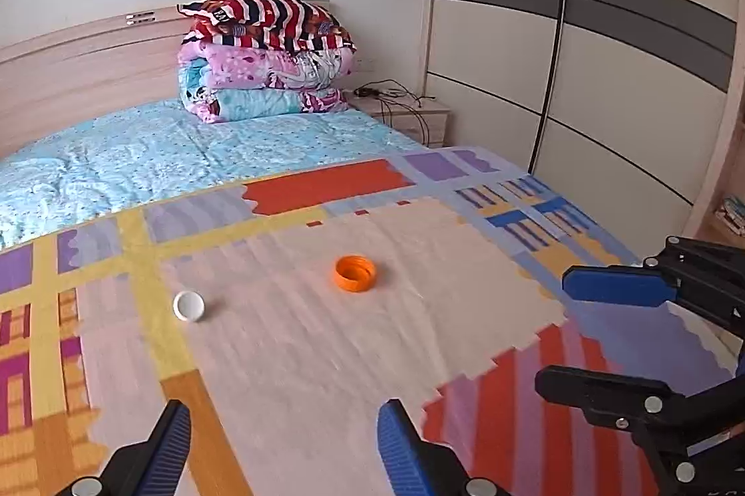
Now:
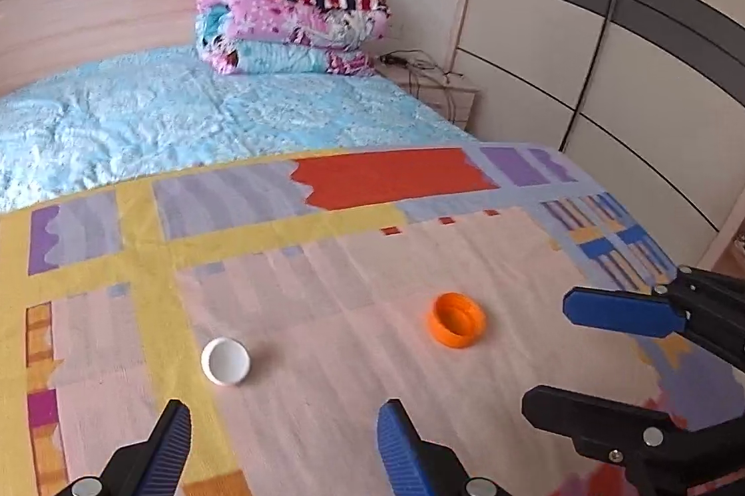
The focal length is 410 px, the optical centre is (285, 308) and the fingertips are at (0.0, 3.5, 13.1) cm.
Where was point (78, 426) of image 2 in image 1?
[94, 356]
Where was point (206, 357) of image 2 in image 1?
[175, 303]
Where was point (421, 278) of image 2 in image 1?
[333, 251]
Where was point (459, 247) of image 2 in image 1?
[369, 229]
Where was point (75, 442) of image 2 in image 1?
[92, 364]
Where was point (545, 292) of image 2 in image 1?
[443, 252]
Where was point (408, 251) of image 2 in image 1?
[326, 236]
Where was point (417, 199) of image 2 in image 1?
[340, 200]
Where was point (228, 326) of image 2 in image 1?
[193, 290]
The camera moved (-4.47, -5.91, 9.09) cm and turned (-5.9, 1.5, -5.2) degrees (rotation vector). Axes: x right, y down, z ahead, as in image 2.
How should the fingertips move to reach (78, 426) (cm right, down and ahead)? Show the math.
Match in image 1: (94, 356)
Lens distortion: too large to triangulate
Depth by eye ≈ 15.8 cm
Right of the camera ≈ -9.1 cm
Down from the camera ≈ 5.2 cm
Offset = (right, down, depth) − fingertips = (-9.1, 5.2, 15.8) − (0.0, 3.5, 13.1) = (-9.1, 1.7, 2.7) cm
If I closed now, would that point be between the fingertips? no
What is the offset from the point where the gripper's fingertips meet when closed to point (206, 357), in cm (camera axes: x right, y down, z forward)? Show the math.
Match in image 1: (175, 303)
Lens distortion: small
With the camera's turn undone = (175, 303) rotated by (5.9, -1.5, 5.2) degrees = (165, 250)
Parallax in y = 250 − 357 = -107 px
Pixels from centre = 250 − 308 = -58 px
Depth = (focal length × move down − pixels from centre × move ahead) ÷ parallax = (410 × (-5.91) − (-58) × 9.09) ÷ (-107) = (-2423.1 − (-527.22)) ÷ (-107) = -1895.88 ÷ (-107) = 17.7 cm
Right of the camera = (x − centre x) × depth ÷ focal length = (206 − 285) × 17.7 ÷ 410 = -3.4 cm
Down from the camera = (y − centre y) × depth ÷ focal length = (357 − 308) × 17.7 ÷ 410 = 2.1 cm
Offset = (right, down, depth) − fingertips = (-3.4, 2.1, 17.7) − (0.0, 3.5, 13.1) = (-3.4, -1.4, 4.6) cm
If I closed now, would that point be between the fingertips? no
